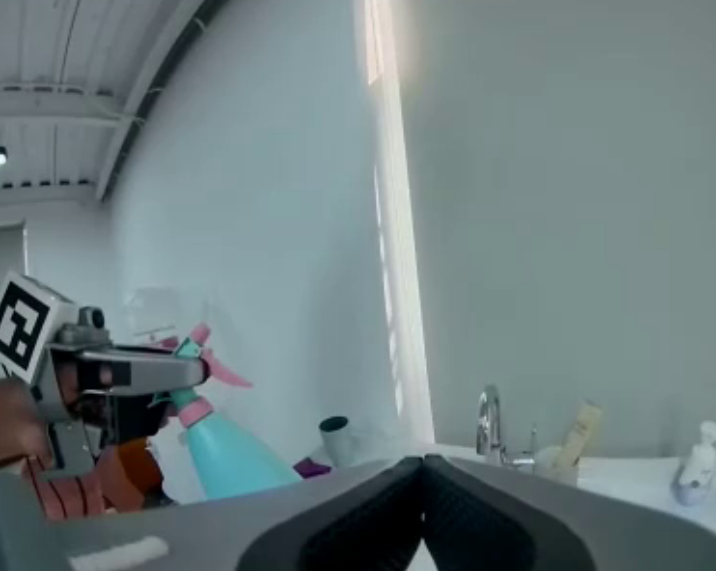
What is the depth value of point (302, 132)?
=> 814 millimeters.
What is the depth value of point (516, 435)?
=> 611 millimeters.
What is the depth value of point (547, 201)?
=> 545 millimeters.
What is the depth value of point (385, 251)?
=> 698 millimeters.
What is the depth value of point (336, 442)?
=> 666 millimeters.
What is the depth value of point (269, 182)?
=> 924 millimeters.
